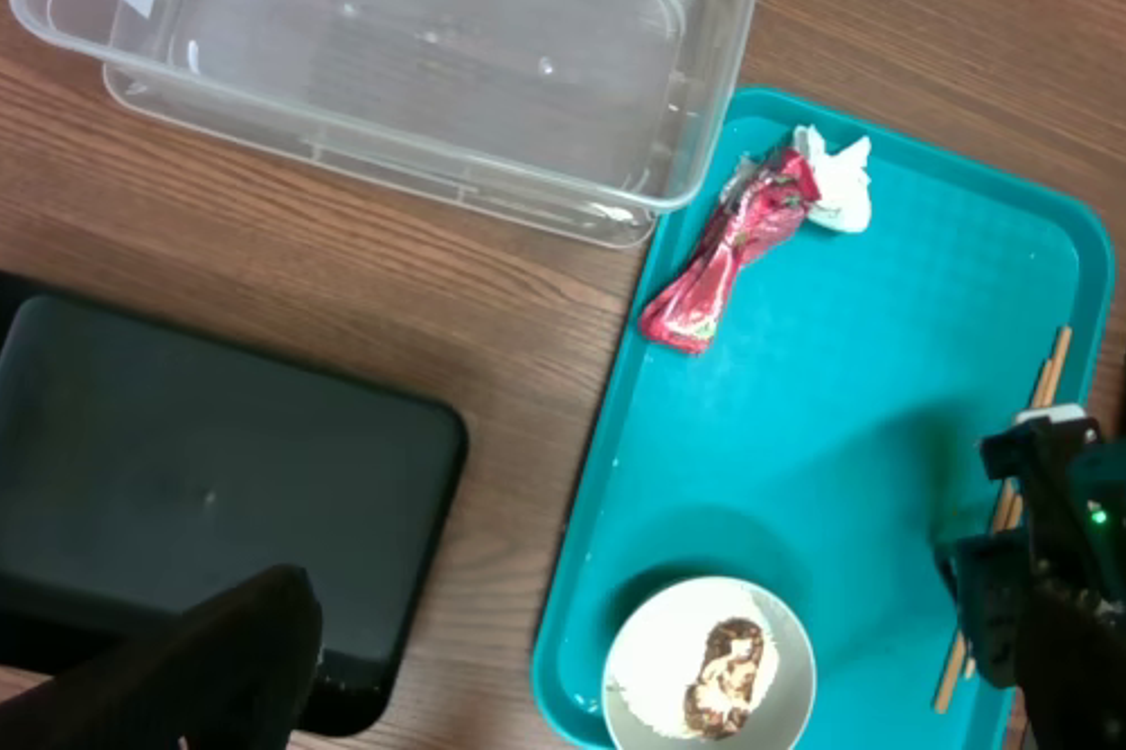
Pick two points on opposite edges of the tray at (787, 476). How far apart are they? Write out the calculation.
Real size ≈ 26.3 cm
Opposite edges: (607, 400), (992, 496)
Size in pixels = sqrt((992 - 607)^2 + (496 - 400)^2) = 397 px
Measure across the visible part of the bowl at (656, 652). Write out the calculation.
Real size ≈ 12.1 cm
Opposite edges: (606, 663), (814, 663)
Size in pixels = 814 - 606 = 208 px
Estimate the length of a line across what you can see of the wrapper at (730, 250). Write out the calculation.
Real size ≈ 13.3 cm
Opposite edges: (662, 342), (801, 157)
Size in pixels = sqrt((801 - 662)^2 + (342 - 157)^2) = 231 px
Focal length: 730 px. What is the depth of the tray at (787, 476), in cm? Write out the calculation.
Depth = focal length * real size / size in pixels = 730 * 26.3 / 397 = 48.4 cm
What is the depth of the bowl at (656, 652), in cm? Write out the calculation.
Depth = focal length * real size / size in pixels = 730 * 12.1 / 208 = 42.5 cm
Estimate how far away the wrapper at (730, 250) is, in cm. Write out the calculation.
Depth = focal length * real size / size in pixels = 730 * 13.3 / 231 = 42.0 cm
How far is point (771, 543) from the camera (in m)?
0.459
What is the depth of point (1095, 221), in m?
0.487
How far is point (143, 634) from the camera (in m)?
0.401
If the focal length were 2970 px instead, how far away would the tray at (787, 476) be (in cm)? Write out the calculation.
Depth = focal length * real size / size in pixels = 2970 * 26.3 / 397 = 196.8 cm
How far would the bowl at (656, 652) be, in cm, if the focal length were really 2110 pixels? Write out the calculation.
Depth = focal length * real size / size in pixels = 2110 * 12.1 / 208 = 122.7 cm
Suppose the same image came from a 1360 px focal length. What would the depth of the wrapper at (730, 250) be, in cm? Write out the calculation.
Depth = focal length * real size / size in pixels = 1360 * 13.3 / 231 = 78.3 cm
